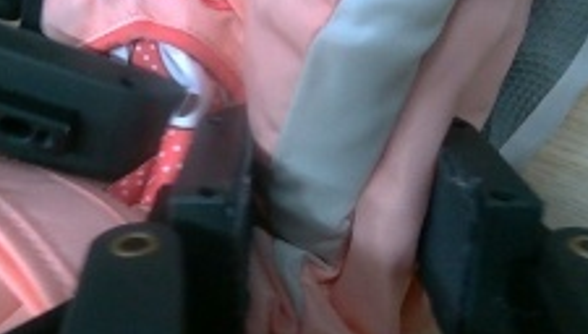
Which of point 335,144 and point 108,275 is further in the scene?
point 335,144

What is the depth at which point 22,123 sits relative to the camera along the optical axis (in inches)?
3.43

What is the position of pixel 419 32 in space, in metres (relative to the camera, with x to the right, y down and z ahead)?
(0.016, -0.017, 0.073)

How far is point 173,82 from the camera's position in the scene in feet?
0.31

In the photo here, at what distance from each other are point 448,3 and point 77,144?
0.196 feet

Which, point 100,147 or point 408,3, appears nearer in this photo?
point 408,3

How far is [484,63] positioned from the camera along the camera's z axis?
88 millimetres

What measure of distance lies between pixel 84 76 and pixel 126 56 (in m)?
0.02

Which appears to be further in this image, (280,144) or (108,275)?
(280,144)

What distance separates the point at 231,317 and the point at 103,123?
3.7 centimetres

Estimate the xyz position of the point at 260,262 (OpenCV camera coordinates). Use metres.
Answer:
(-0.005, 0.014, 0.088)

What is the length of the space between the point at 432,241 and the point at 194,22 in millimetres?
52

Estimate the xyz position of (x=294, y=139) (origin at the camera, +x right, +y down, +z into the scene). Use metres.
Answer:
(0.000, -0.004, 0.082)

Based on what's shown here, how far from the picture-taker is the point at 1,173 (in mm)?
90

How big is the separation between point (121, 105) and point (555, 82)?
0.09 meters

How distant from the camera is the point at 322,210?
0.09 meters

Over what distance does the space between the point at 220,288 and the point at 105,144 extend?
0.03m

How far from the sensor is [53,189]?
9.2 cm

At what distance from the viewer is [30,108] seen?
84 mm

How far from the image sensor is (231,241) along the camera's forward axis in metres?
0.07

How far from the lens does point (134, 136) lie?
91 millimetres
